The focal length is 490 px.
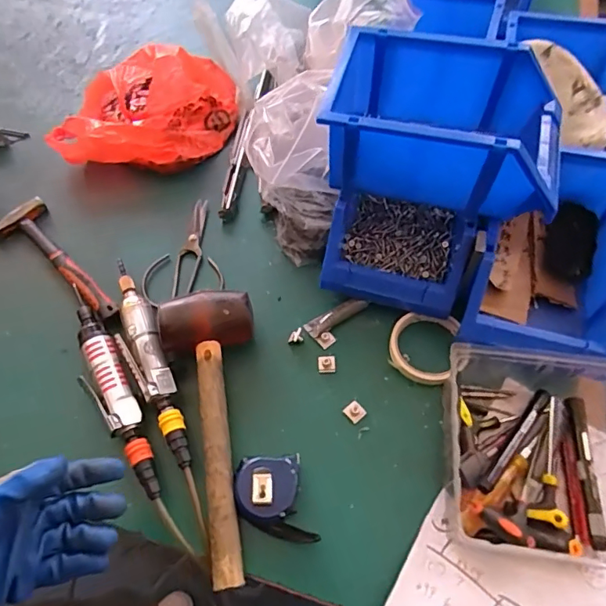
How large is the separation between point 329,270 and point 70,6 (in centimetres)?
88.0

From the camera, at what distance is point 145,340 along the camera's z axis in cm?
57.9

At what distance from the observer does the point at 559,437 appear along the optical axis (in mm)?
547

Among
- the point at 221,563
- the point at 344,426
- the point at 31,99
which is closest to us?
the point at 221,563

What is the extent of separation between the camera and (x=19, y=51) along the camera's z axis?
3.045ft

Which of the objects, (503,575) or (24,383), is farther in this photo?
(24,383)

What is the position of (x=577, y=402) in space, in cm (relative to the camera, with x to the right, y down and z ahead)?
(29.2, 10.5, 55.5)

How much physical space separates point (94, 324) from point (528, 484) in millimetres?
519

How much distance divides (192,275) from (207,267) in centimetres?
2.5

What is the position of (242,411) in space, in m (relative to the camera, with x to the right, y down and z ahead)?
(-0.073, 0.129, 0.588)

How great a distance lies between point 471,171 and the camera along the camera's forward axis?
1.646ft

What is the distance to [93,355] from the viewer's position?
1.890 ft

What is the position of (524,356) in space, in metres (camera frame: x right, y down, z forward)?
(0.224, 0.054, 0.524)

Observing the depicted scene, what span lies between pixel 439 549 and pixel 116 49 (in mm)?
978

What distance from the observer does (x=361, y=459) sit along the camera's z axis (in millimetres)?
558

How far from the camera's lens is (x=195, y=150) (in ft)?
2.484

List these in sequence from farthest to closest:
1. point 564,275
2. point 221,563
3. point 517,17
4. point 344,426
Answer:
point 517,17 > point 564,275 > point 344,426 > point 221,563

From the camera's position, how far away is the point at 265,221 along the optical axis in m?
0.720

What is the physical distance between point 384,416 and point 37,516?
360mm

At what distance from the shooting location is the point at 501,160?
1.563ft

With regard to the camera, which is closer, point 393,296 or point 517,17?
point 393,296

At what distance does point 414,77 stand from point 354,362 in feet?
1.129

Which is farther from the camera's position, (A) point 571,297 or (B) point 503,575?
(A) point 571,297
